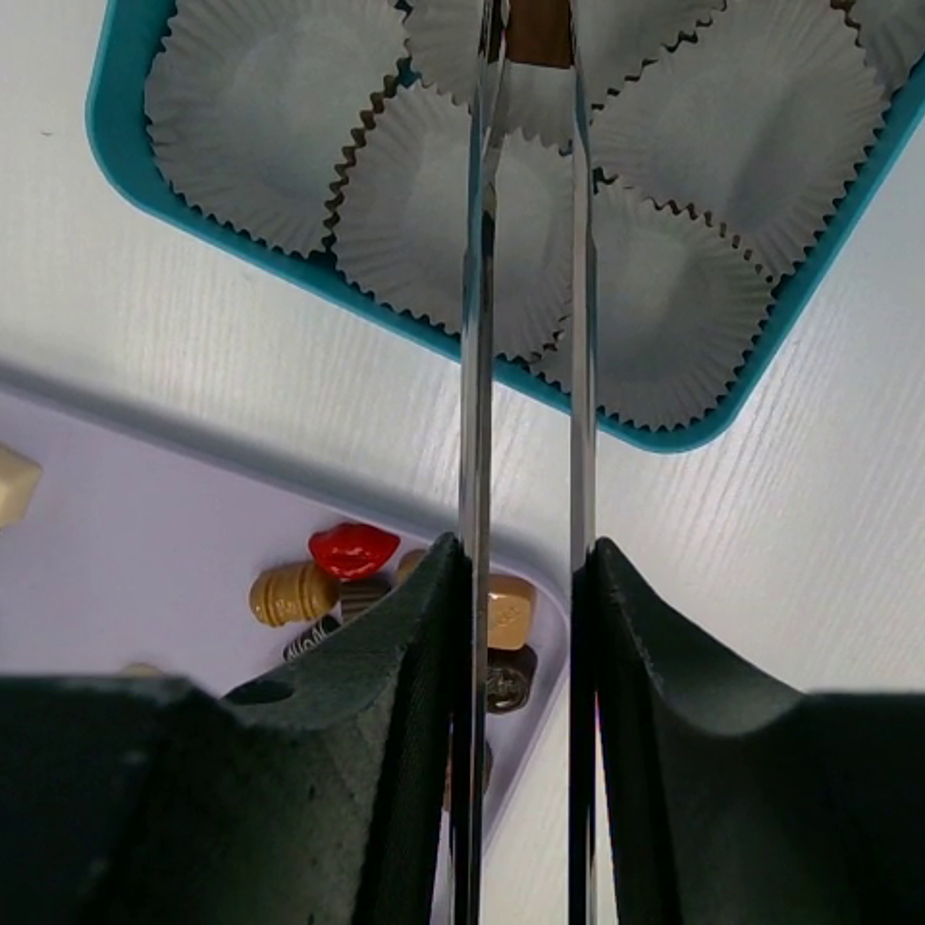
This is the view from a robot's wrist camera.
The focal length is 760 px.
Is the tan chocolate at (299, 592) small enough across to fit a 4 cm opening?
yes

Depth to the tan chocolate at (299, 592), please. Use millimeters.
278 mm

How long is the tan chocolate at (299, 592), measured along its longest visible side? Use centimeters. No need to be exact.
3 cm

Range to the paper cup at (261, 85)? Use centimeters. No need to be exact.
23 cm

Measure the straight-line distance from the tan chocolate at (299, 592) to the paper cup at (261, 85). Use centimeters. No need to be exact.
17 cm

